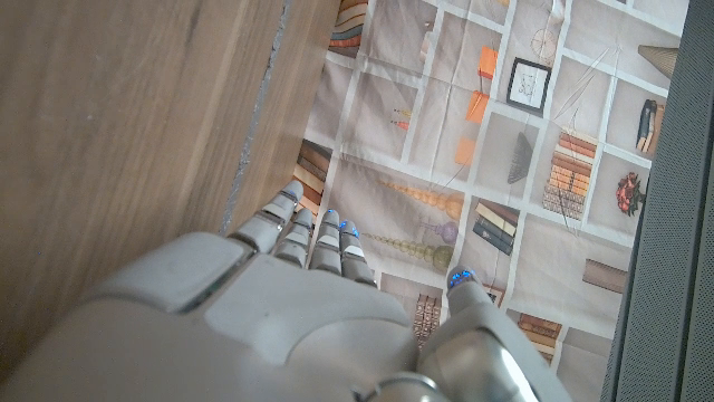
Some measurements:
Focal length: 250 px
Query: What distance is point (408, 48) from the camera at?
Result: Approximately 53.9cm
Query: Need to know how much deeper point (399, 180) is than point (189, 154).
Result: Approximately 36.7cm
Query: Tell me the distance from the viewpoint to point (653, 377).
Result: Approximately 101.7cm
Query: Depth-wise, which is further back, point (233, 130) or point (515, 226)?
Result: Point (515, 226)
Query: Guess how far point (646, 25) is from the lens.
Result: Approximately 59.9cm
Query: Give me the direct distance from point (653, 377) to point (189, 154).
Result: Approximately 169.1cm
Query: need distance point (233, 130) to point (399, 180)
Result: Approximately 37.3cm
